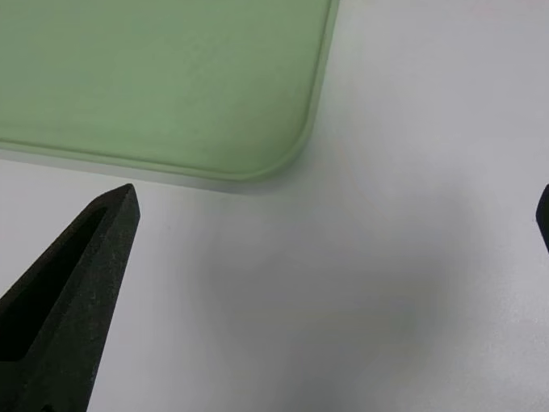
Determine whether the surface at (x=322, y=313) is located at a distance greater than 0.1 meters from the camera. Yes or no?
Yes
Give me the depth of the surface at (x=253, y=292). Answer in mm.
Close to 244 millimeters.
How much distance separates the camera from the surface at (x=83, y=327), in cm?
I'd estimate 8.8 centimeters.
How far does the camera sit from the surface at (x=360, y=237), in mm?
Somewhere near 238 millimeters.
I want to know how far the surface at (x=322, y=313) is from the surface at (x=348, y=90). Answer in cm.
It's about 10.9 centimeters.
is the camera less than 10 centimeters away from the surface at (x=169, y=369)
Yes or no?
No
